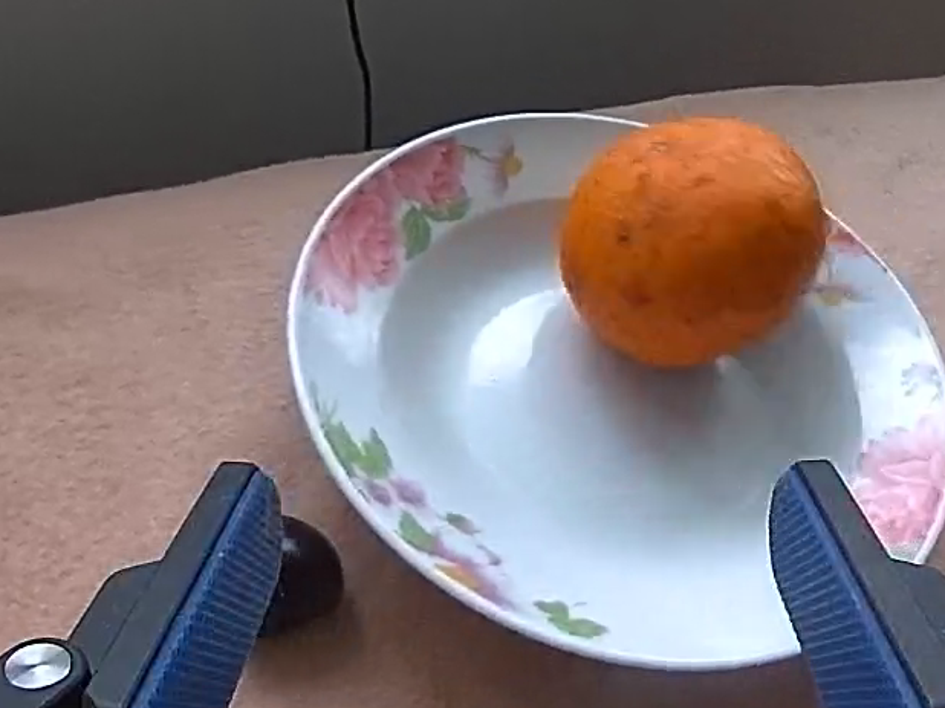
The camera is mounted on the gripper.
Is the large orange @ (693, 234) too wide for the fingers, given they open to 16 cm?
Answer: No
Given the dark fruit @ (311, 566), is the large orange @ (693, 234) left or right of it in the image?
Answer: right
Horizontal position check: is the dark fruit @ (311, 566) right or left of the floral plate @ (574, 490) in the image?
Answer: left
In the wrist camera image, which vertical direction is the large orange @ (693, 234) from the dark fruit @ (311, 566)? Reply with down or up.
Answer: up
